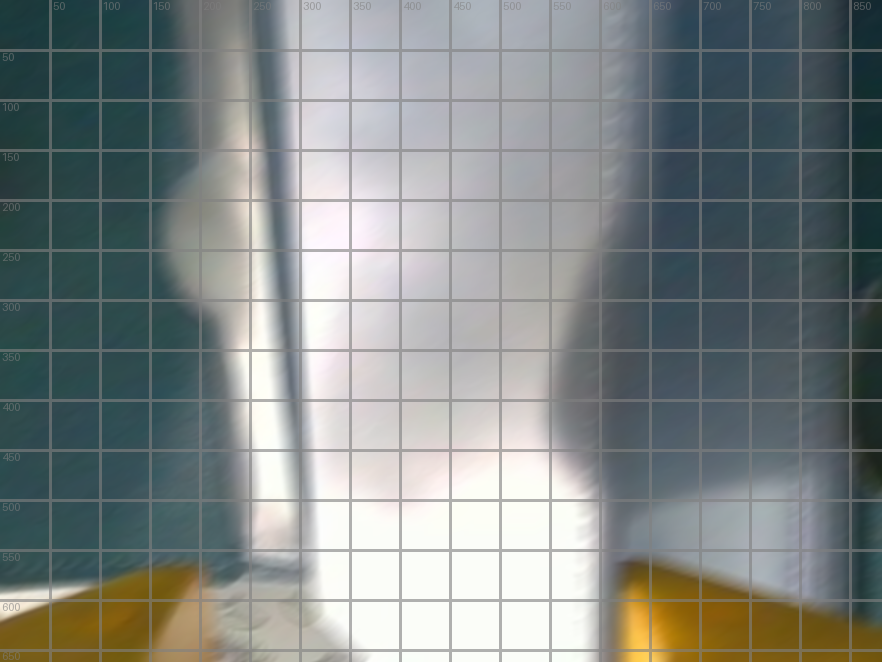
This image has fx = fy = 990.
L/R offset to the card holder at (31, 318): 54 millimeters to the left
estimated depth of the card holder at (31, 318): 146 millimeters
